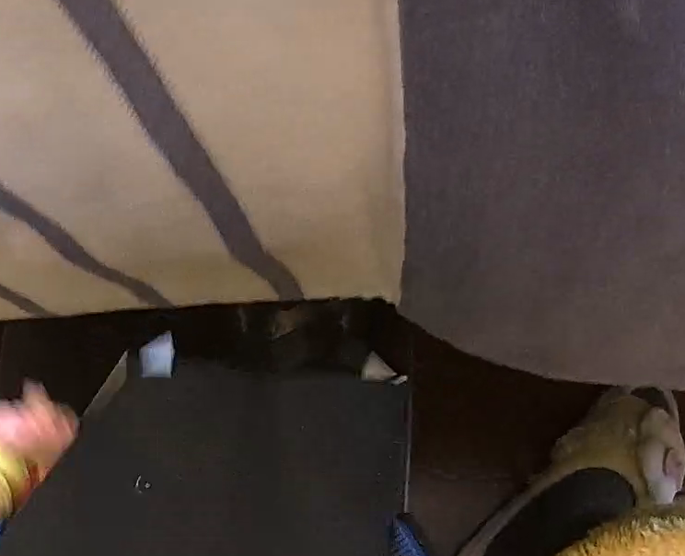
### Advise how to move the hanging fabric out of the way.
Grip the bottom edge and lift gently.

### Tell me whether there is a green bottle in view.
No, there is no green bottle in view.

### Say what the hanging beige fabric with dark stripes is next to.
The striped beige fabric is next to a plain dark grey-purple section of fabric.

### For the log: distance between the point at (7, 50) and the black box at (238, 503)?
approximately 9.1 cm

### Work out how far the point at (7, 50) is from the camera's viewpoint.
approximately 8.0 cm

